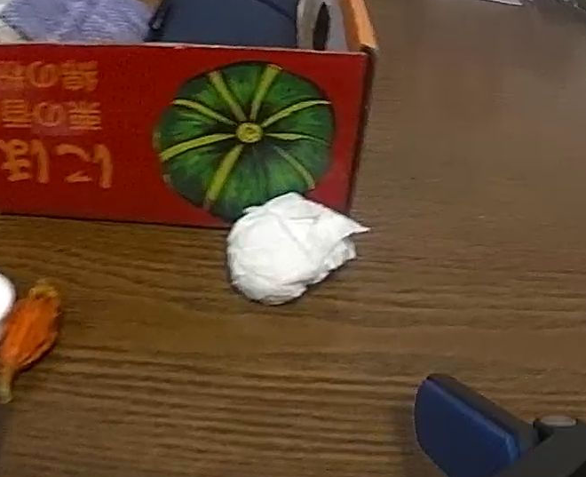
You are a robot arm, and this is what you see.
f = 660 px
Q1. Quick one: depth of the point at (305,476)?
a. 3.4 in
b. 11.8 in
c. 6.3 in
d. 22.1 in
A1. c

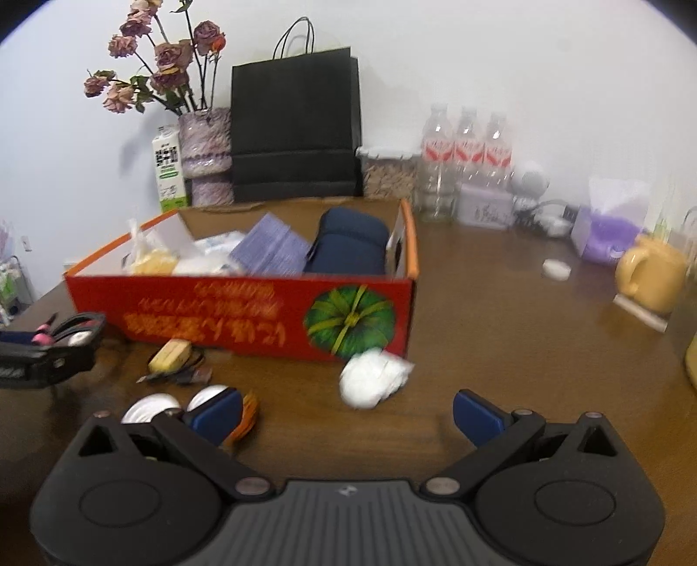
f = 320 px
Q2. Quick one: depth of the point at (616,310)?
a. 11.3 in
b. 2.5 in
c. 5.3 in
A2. a

